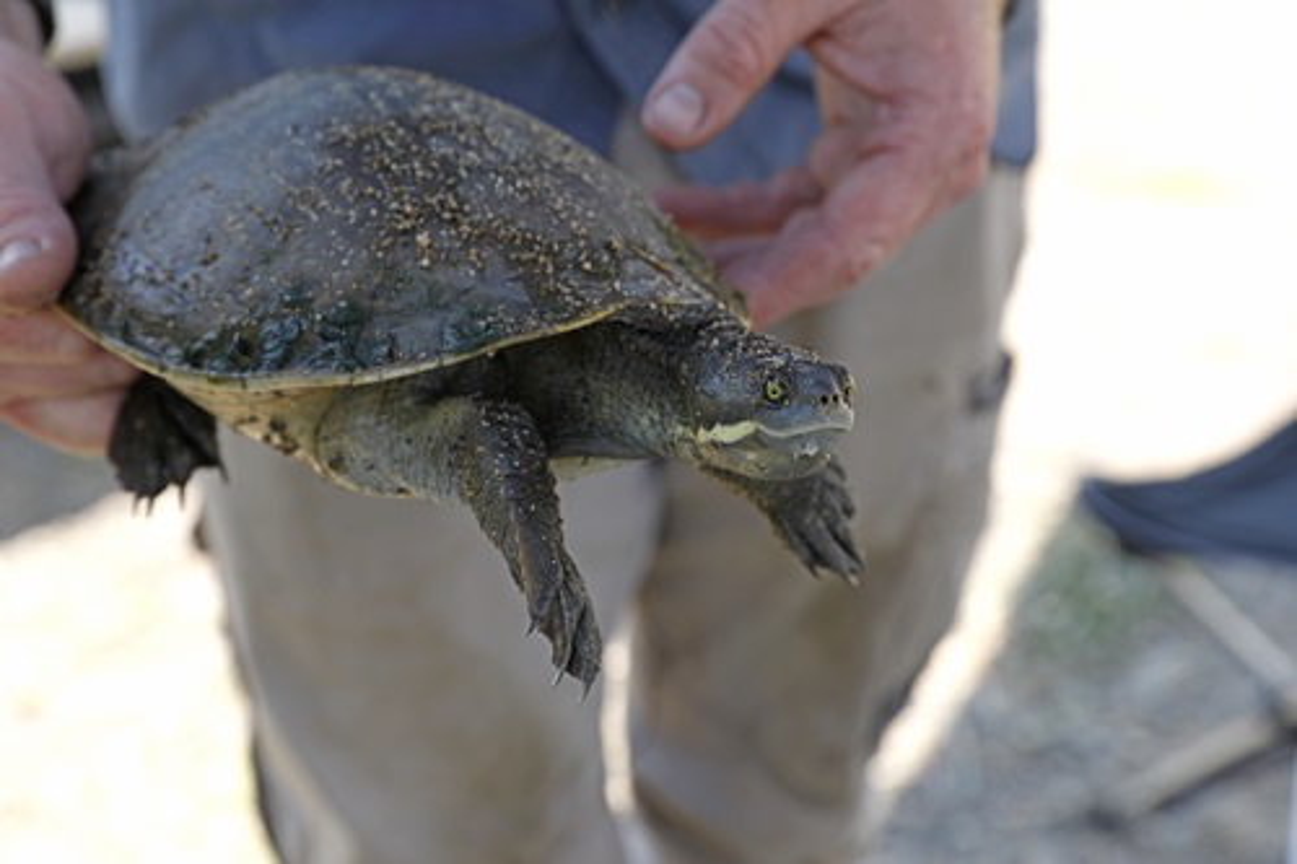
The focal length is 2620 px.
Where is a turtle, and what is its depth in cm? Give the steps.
Location: (442, 323)
Edges: (76, 198), (839, 463)
Size in the image = √((839 − 76)² + (463 − 198)²) = 808 px
Actual size ≈ 29.0 cm
Distance from the camera = focal length × actual size / size in the image = 2620 × 29.0 / 808 = 94.0 cm
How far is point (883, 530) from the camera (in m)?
1.337
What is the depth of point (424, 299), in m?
0.909
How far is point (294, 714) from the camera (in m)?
1.213
